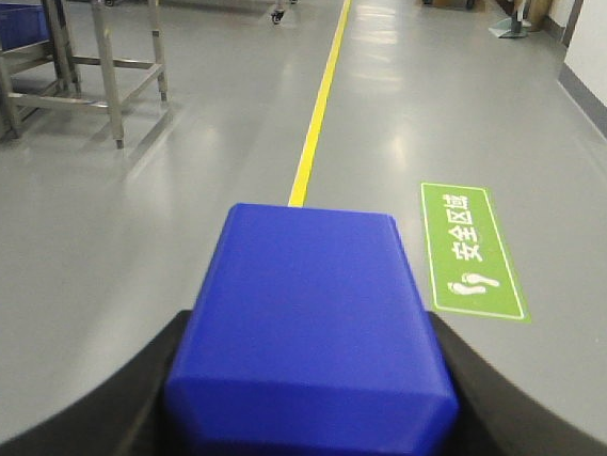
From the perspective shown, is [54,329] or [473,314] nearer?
[54,329]

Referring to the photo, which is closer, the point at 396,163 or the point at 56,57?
the point at 396,163

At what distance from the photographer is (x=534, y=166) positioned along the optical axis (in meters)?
2.36

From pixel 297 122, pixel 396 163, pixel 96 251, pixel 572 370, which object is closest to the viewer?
pixel 572 370

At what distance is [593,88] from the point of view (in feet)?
9.29

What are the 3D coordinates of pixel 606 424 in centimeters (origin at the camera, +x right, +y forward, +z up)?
(72.5, 127.6, -47.0)

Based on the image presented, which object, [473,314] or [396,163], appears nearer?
[473,314]

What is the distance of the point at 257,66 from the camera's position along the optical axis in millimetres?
3261

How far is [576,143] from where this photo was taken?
8.451ft

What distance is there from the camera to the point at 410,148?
2.44 m

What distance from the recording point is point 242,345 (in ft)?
0.32

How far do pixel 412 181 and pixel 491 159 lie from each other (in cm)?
45.5

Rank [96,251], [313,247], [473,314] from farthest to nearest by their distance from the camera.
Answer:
[96,251], [473,314], [313,247]

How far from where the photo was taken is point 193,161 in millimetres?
2231

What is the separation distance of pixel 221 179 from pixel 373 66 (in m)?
1.70

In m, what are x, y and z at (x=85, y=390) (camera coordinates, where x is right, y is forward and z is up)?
(-0.519, 1.284, -0.387)

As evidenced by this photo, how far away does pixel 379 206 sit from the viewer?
2.01 meters

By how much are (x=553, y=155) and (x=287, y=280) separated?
2624 mm

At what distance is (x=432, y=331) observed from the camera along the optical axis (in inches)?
4.03

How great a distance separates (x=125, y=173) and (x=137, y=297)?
0.75 m

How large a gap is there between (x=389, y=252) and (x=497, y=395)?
53 millimetres

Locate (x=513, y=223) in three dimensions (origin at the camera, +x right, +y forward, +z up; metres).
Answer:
(0.783, 1.968, 0.016)

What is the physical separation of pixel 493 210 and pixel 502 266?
0.35 metres
